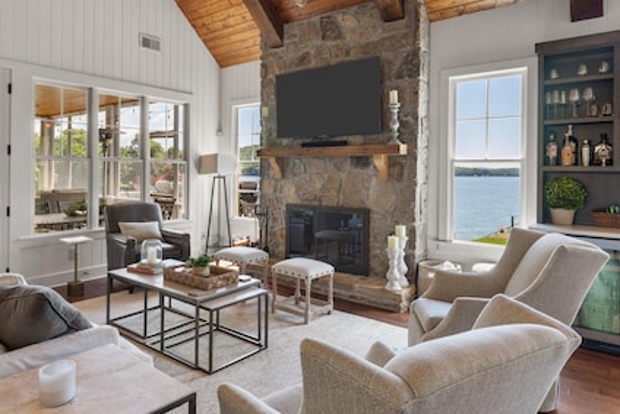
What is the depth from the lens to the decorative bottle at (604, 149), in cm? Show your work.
Edge pixels: (603, 133), (603, 166)
True span across the view ≈ 27.8 cm
Span in the image = 166 − 133 = 33 px
Focal length ≈ 440 px
Depth = focal length × true span ÷ span in the image = 440 × 27.8 ÷ 33 = 370.7 cm
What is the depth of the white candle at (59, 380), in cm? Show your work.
Edge pixels: (57, 360), (57, 407)
True span across the view ≈ 14.9 cm
Span in the image = 407 − 360 = 47 px
Depth = focal length × true span ÷ span in the image = 440 × 14.9 ÷ 47 = 139.5 cm
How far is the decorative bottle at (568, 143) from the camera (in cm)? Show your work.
Edge pixels: (569, 124), (569, 166)
True span across the view ≈ 36.4 cm
Span in the image = 166 − 124 = 42 px
Depth = focal length × true span ÷ span in the image = 440 × 36.4 ÷ 42 = 381.3 cm
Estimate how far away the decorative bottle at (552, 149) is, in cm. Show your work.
Edge pixels: (551, 133), (551, 166)
True span across the view ≈ 29.1 cm
Span in the image = 166 − 133 = 33 px
Depth = focal length × true span ÷ span in the image = 440 × 29.1 ÷ 33 = 388.0 cm
